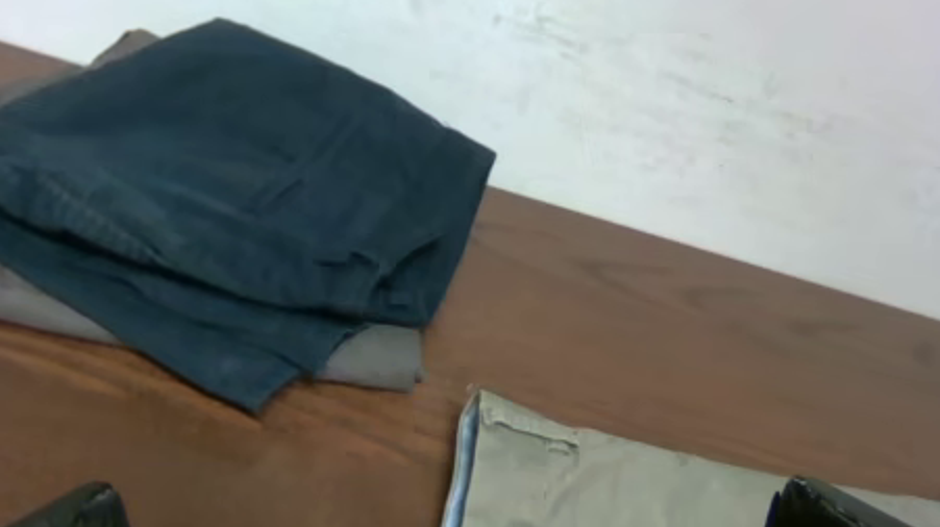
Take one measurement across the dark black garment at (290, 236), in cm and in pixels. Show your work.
Real size ≈ 27.4 cm
Edges: (46, 89), (428, 319)
Apparent size = √((428 − 46)² + (319 − 89)²) = 446 px
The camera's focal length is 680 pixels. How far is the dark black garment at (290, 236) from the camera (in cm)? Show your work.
Distance = focal length × real size ÷ apparent size = 680 × 27.4 ÷ 446 = 41.8 cm
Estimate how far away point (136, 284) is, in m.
0.32
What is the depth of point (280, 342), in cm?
32.7
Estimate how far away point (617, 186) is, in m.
0.62
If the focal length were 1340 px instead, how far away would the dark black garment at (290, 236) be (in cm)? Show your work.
Distance = focal length × real size ÷ apparent size = 1340 × 27.4 ÷ 446 = 82.3 cm
